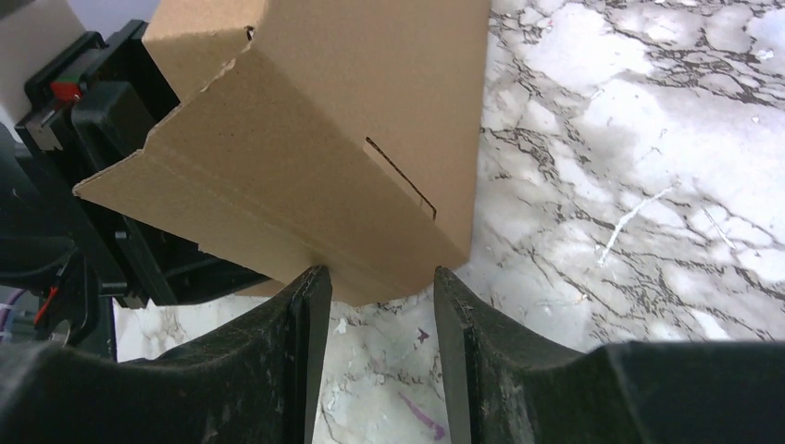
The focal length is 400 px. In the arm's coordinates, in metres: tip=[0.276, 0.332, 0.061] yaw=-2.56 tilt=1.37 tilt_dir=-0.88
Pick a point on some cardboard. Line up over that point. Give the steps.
Cardboard: at (304, 168)
Going straight down, the gripper lands at: (432, 306)
Gap right in the image ~ 0.007 m (as if seen from straight overhead; perspective puts the point's pixel left of the landing spot)
Gap up in the image ~ 0.014 m
Image right, in the arm's axes = (cos(yaw), sin(yaw)) = (cos(-2.56), sin(-2.56)) = (-0.836, -0.549)
Image up, in the arm's axes = (-sin(yaw), cos(yaw)) = (0.549, -0.836)
Move = gap right * image right + gap up * image up = 0.007 * (-0.836, -0.549) + 0.014 * (0.549, -0.836) = (0.002, -0.016) m
Target = tip + move = (0.276, 0.332) + (0.002, -0.016) = (0.278, 0.316) m
Distance to move = sqrt(0.002**2 + (-0.016)**2) = 0.016 m
Already lined up (within 0.02 m)? 0.016 < 0.02, so yes
